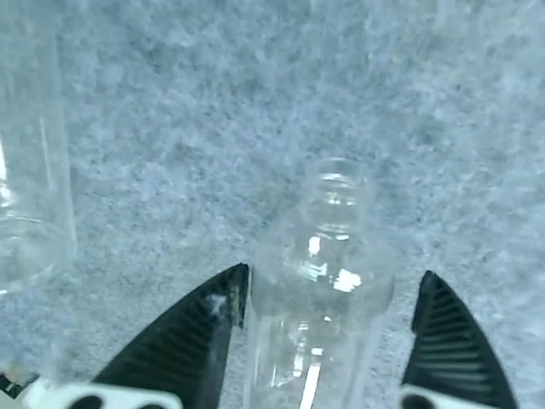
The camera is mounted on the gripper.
1. Compute the depth of pixel [375, 324] in camera coordinates.
Looks like 0.140 metres.
2. Estimate how far from the lens pixel [30, 299] is.
The camera is 0.167 metres from pixel [30, 299].
3. Along the camera's optical axis, how much farther is pixel [250, 329] than pixel [414, 62]?
by 0.044 metres
4. Measure how far pixel [30, 299] and pixel [22, 55] are from each other.
They're about 0.105 metres apart.
5. how far away is pixel [87, 286] from the camera in this shot
The camera is 0.158 metres from pixel [87, 286].
6. How far apart are pixel [375, 324] and pixel [250, 329] in real space, point to point?
Around 0.046 metres.
7. Depth of pixel [312, 86] from the viewer?
The depth is 0.107 metres.
